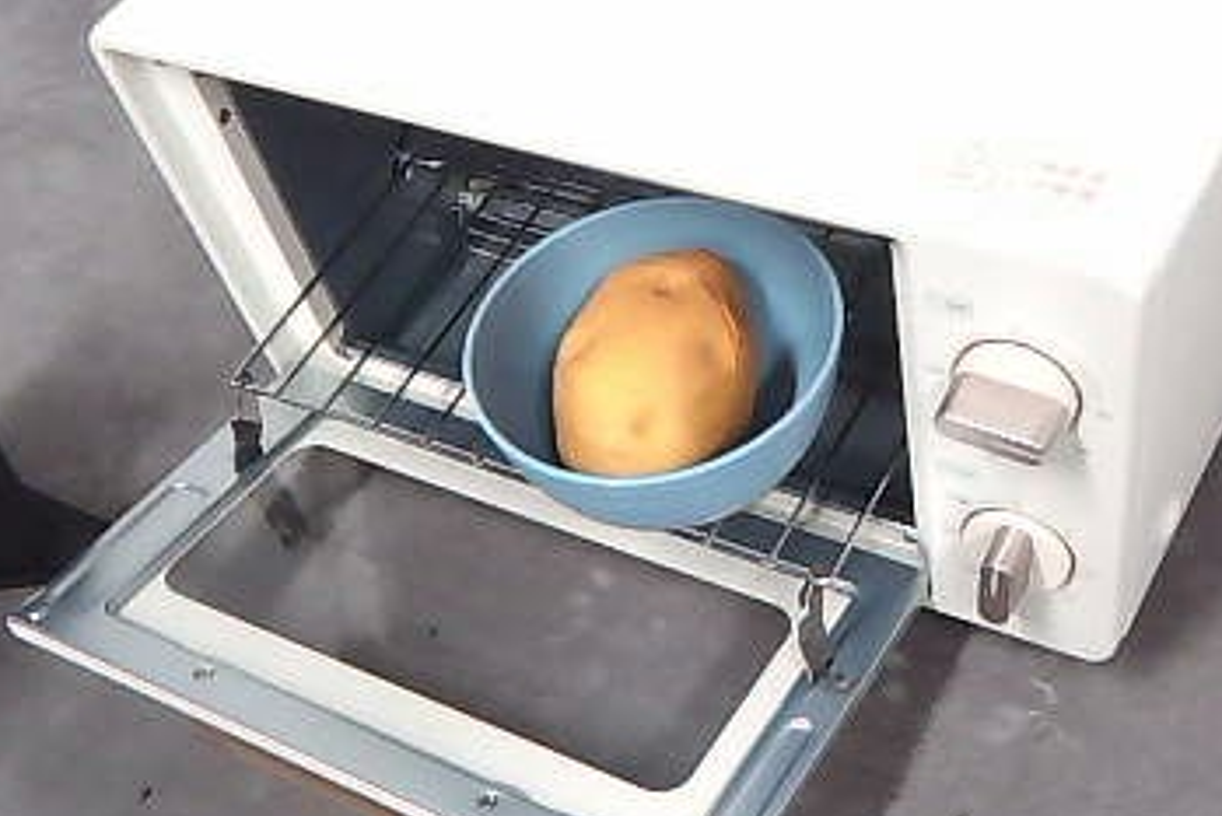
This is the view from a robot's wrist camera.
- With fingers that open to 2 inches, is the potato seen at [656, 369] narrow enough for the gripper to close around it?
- No.
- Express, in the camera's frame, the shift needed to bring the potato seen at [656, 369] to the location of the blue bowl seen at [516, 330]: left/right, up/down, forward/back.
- 1.8 inches to the left, then 0.7 inches up, then 1.4 inches forward.
